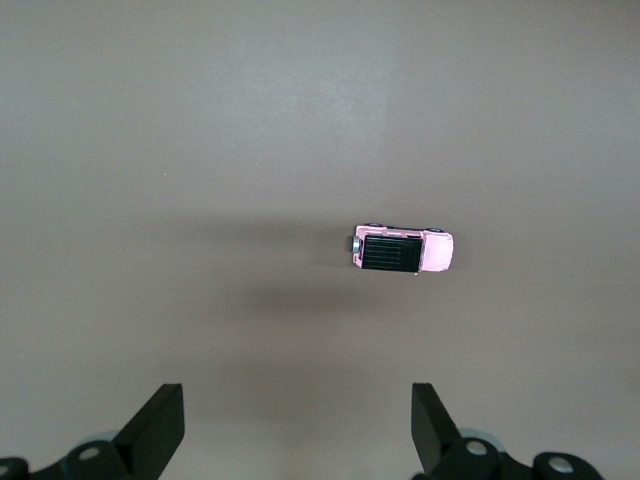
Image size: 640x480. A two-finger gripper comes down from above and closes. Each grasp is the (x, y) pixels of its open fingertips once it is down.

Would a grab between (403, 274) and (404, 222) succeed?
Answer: Yes

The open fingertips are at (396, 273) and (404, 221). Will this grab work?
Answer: Yes

